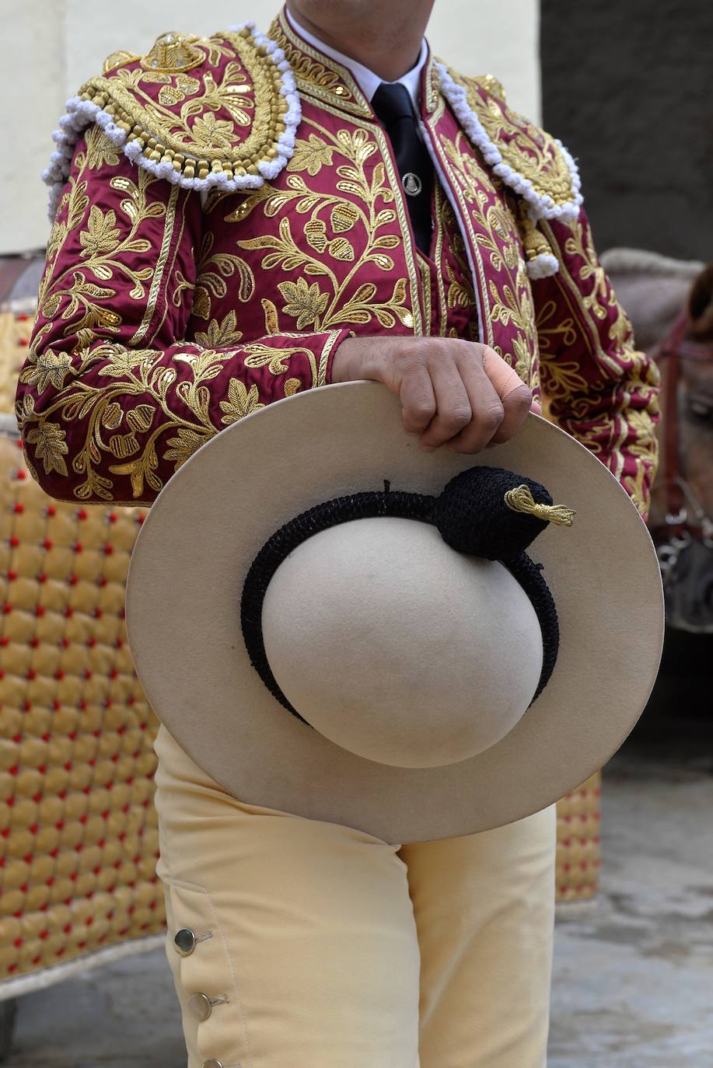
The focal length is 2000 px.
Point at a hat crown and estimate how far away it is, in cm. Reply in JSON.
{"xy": [401, 643], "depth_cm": 152.1}
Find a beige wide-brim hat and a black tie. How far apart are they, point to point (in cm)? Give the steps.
Beige wide-brim hat: pixel (391, 626), depth ≈ 152.1 cm
Black tie: pixel (407, 156), depth ≈ 188.5 cm
Gap across the image ≈ 42.6 cm
Depth gap = 188.5 - 152.1 = 36.4 cm
Distance = sqrt(gap across the image^2 + depth gap^2) = sqrt(42.6^2 + 36.4^2) = 56.0 cm
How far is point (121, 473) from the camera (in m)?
1.658
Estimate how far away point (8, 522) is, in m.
2.482
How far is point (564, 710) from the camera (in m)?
1.707
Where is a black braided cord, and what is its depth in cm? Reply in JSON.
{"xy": [456, 527], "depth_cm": 152.5}
